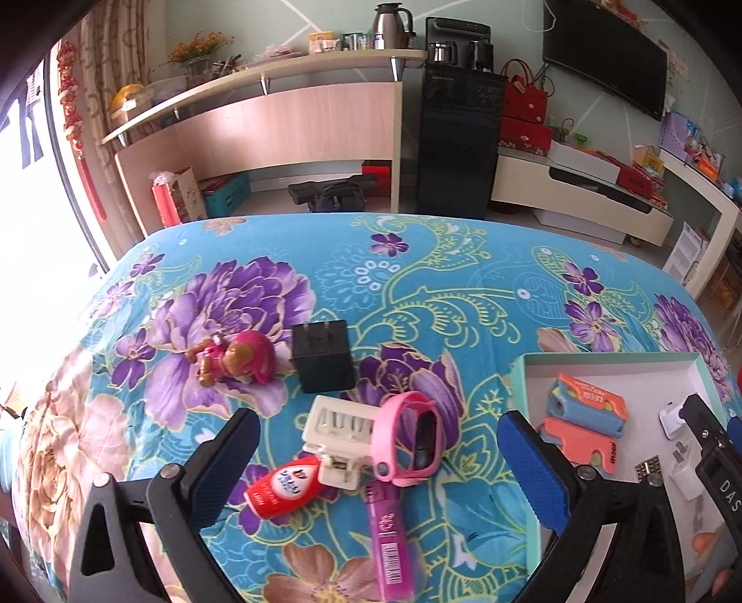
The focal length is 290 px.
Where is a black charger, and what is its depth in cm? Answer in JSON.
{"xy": [323, 355], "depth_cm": 17.3}
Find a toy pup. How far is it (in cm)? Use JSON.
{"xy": [234, 360], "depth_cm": 18.3}
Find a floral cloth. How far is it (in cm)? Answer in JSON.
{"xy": [418, 288], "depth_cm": 27.2}
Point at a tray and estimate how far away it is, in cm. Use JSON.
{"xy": [520, 385], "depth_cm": 18.0}
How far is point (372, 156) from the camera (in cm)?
118.6
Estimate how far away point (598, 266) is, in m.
0.300
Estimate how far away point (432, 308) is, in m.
0.257
